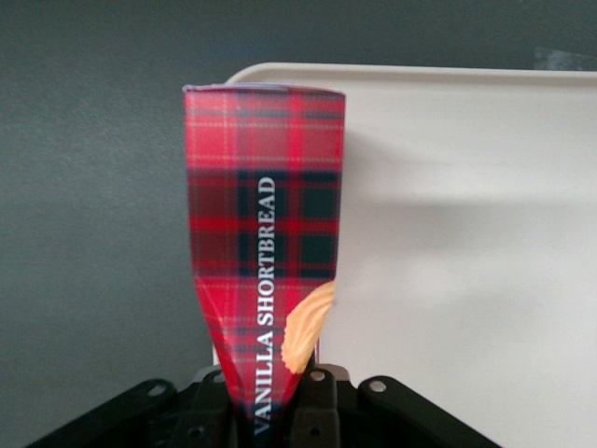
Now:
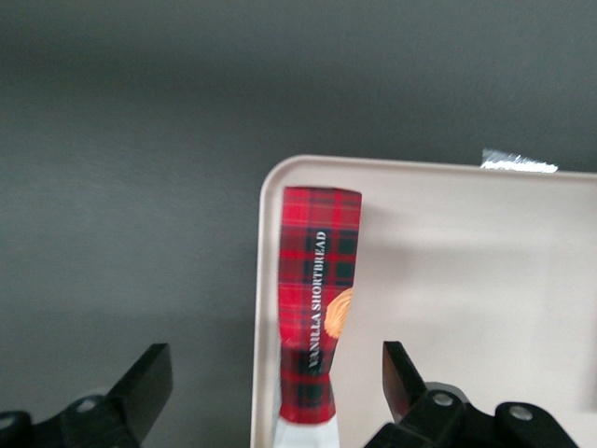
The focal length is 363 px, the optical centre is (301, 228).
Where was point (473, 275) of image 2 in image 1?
[521, 236]
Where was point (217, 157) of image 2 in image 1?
[142, 78]
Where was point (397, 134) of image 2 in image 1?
[412, 30]
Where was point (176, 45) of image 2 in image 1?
out of view
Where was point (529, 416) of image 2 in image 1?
on the gripper
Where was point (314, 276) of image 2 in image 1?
[261, 262]
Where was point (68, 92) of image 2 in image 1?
out of view
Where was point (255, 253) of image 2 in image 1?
hidden
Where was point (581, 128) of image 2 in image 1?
out of view
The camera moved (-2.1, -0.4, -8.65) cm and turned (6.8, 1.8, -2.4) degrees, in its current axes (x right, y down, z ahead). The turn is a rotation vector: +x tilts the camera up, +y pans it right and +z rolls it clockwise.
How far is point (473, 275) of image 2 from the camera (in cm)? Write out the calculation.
Match in image 1: (521, 236)
Lens distortion: small
Corrected for the turn = (521, 236) rotated by (-6.8, -1.8, 2.4) degrees = (507, 288)
Shift in x = 507 - 473 = 34 px
Pixels from centre = 507 - 301 = 206 px
Depth = (focal length × move right - pixels from centre × move ahead) / shift = (363 × (-2.1) - 206 × (-8.65)) / 34 = (-762.3 - (-1781.9)) / 34 = 1019.6 / 34 = 30.0 cm
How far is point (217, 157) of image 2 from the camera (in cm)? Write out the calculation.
Match in image 1: (142, 78)
Lens distortion: small
Corrected for the turn = (142, 78) rotated by (-6.8, -1.8, 2.4) degrees = (141, 118)
Shift in x = 141 - 217 = -76 px
Pixels from centre = 141 - 301 = -160 px
Depth = (focal length × move right - pixels from centre × move ahead) / shift = (363 × (-2.1) - (-160) × (-8.65)) / (-76) = (-762.3 - 1384) / (-76) = -2146.3 / (-76) = 28.2 cm
